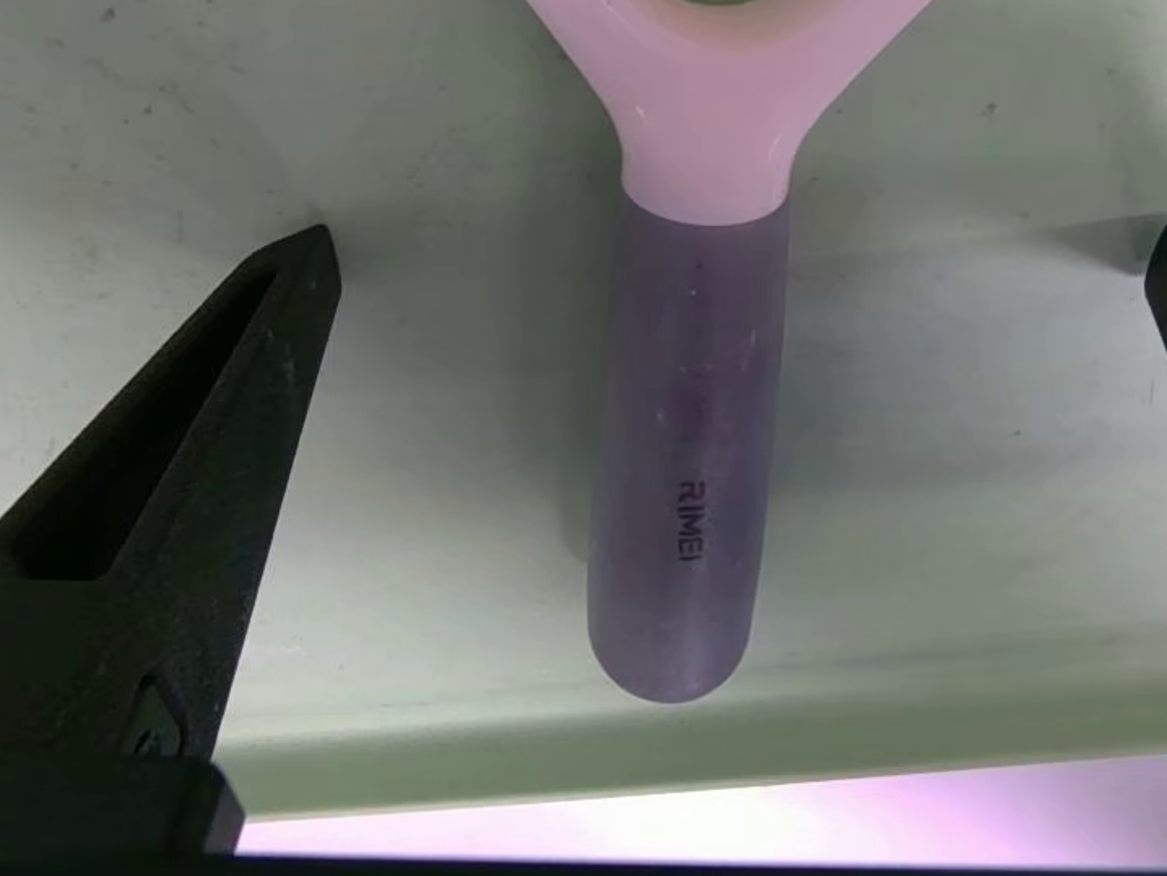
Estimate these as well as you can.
Operator: need width of the handle at (694, 270)
Measure in metres.
Robot: Around 0.020 m.
Operator: From the camera, how far is the handle at (694, 270) (metres)?
Robot: Around 0.107 m.
